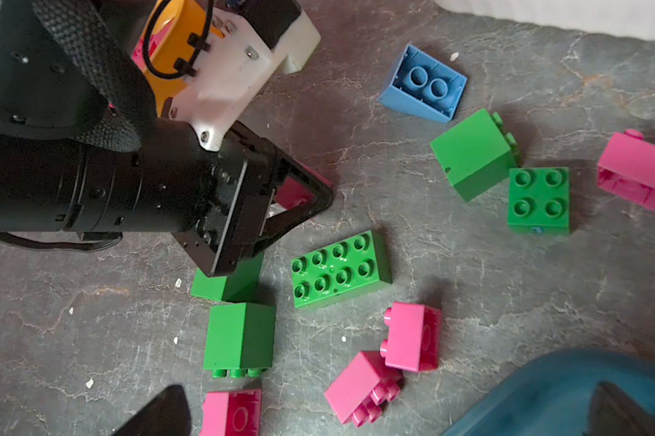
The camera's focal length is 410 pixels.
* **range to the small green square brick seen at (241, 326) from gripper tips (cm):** 20
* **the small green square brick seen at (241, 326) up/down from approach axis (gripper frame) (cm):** 11 down
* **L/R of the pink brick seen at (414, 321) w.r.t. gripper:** right
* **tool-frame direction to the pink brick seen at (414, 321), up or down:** down
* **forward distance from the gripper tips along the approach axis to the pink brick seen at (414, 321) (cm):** 10
